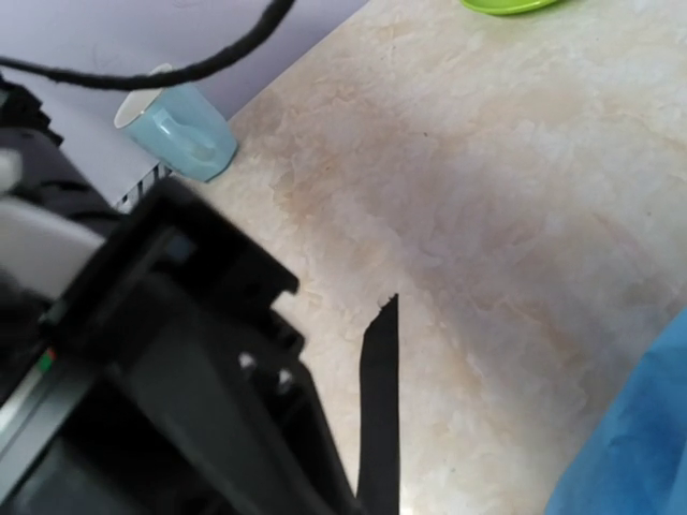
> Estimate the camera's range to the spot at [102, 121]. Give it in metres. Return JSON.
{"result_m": 0.624}
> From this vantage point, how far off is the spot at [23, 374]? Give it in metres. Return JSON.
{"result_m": 0.115}
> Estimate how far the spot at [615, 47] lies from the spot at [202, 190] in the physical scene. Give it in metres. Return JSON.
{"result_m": 0.414}
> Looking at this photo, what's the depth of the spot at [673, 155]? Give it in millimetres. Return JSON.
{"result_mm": 277}
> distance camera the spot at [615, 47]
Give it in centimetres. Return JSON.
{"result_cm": 34.1}
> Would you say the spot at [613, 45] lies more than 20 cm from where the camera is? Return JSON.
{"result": true}
